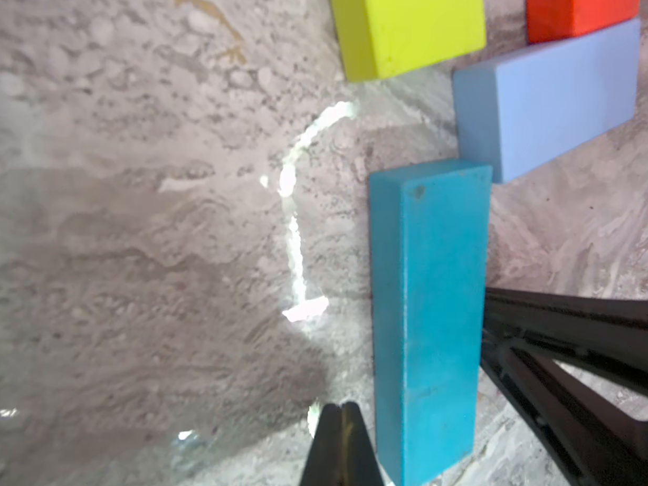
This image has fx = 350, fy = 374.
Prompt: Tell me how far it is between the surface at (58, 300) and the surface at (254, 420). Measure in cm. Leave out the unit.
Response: 5.3

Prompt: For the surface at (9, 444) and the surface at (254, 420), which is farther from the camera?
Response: surface at (254, 420)

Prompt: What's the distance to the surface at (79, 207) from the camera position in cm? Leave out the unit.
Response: 6.7

